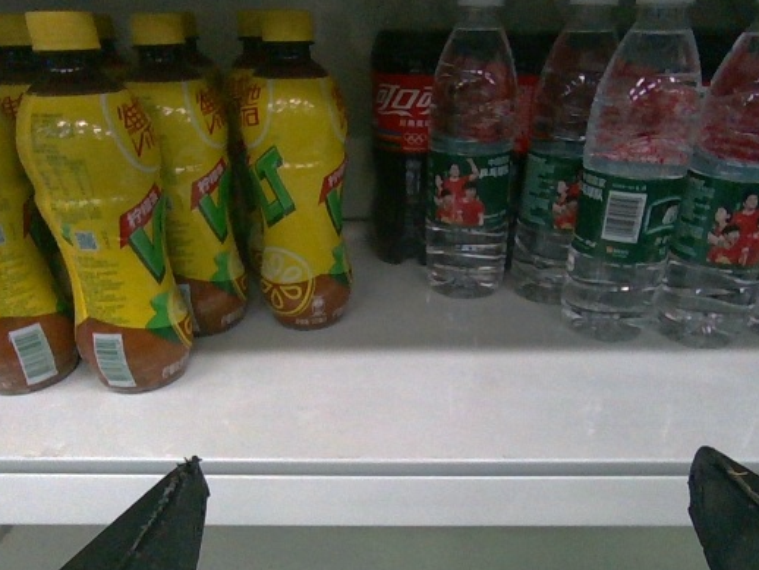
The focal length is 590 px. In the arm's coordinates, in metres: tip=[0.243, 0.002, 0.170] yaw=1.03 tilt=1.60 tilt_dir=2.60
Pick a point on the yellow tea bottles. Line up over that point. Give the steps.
Yellow tea bottles: at (116, 208)
Going straight down, the gripper lands: below the picture
Error right in the picture ~ -0.149 m
Error up in the picture ~ 0.224 m
Picture right, in the arm's axes = (cos(yaw), sin(yaw)) = (cos(1.03), sin(1.03)) = (0.515, 0.857)
Picture up, in the arm's axes = (-sin(yaw), cos(yaw)) = (-0.857, 0.515)
Move = error right * picture right + error up * picture up = -0.149 * (0.515, 0.857) + 0.224 * (-0.857, 0.515) = (-0.269, -0.012) m
New position = tip + move = (0.243, 0.002) + (-0.269, -0.012) = (-0.026, -0.010) m
Length of the move = sqrt((-0.269)**2 + (-0.012)**2) = 0.269 m
Lined up already (within 0.02 m)? 0.269 >= 0.02, so no
